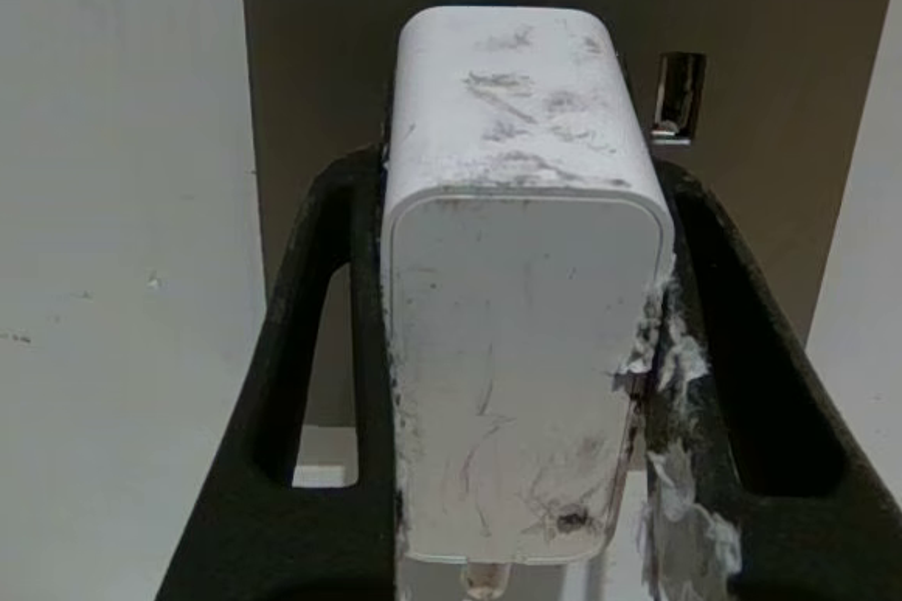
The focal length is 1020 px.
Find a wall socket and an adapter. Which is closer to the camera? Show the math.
Wall socket: at (790, 109), depth ≈ 15.0 cm
Adapter: at (522, 278), depth ≈ 10.5 cm
Depths: 10.5 < 15.0
Closer: adapter
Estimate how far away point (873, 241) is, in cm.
16.8
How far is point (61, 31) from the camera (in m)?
0.155
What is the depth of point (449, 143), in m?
0.105
